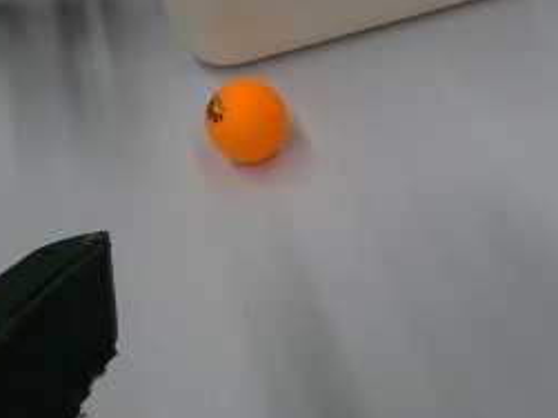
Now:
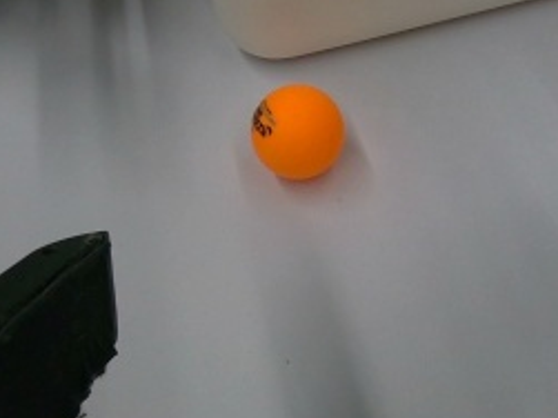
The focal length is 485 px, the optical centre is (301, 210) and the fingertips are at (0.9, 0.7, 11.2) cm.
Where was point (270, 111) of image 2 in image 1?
[221, 100]
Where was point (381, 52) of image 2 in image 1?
[319, 55]
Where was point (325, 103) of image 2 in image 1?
[270, 94]
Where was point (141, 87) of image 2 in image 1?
[106, 96]
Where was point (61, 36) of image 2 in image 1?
[30, 56]
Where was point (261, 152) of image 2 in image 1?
[215, 138]
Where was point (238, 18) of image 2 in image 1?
[191, 26]
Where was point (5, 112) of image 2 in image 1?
out of view
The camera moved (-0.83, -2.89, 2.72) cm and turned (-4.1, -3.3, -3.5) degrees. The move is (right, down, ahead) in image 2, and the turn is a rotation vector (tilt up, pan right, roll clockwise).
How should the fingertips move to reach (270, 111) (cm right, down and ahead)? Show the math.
In image 1: (221, 100)
Lens distortion: small
Corrected for the turn = (221, 100) rotated by (4.1, 3.3, 3.5) degrees = (256, 60)
Shift in y = 60 - 111 = -51 px
Pixels from centre = 60 - 210 = -150 px
Depth = (focal length · move down - pixels from centre · move ahead) / shift = (485 · (-2.89) - (-150) · 2.72) / (-51) = (-1401.65 - (-408)) / (-51) = -993.65 / (-51) = 19.5 cm
Right of the camera = (x - centre x) · depth / focal length = (270 - 301) · 19.5 / 485 = -1.2 cm
Down from the camera = (y - centre y) · depth / focal length = (111 - 210) · 19.5 / 485 = -4.0 cm
From the fingertips = (right, down, depth) - fingertips = (-1.2, -4.0, 19.5) - (0.9, 0.7, 11.2) = (-2.1, -4.7, 8.3) cm
Between the fingers? no
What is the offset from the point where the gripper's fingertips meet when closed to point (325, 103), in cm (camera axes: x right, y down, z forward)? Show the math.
In image 1: (270, 94)
Lens distortion: small
Corrected for the turn = (270, 94) rotated by (4.1, 3.3, 3.5) degrees = (306, 56)
Shift in y = 56 - 103 = -47 px
Pixels from centre = 56 - 210 = -154 px
Depth = (focal length · move down - pixels from centre · move ahead) / shift = (485 · (-2.89) - (-154) · 2.72) / (-47) = (-1401.65 - (-418.88)) / (-47) = -982.77 / (-47) = 20.9 cm
Right of the camera = (x - centre x) · depth / focal length = (325 - 301) · 20.9 / 485 = 1.0 cm
Down from the camera = (y - centre y) · depth / focal length = (103 - 210) · 20.9 / 485 = -4.6 cm
From the fingertips = (right, down, depth) - fingertips = (1.0, -4.6, 20.9) - (0.9, 0.7, 11.2) = (0.1, -5.3, 9.7) cm
Between the fingers? no
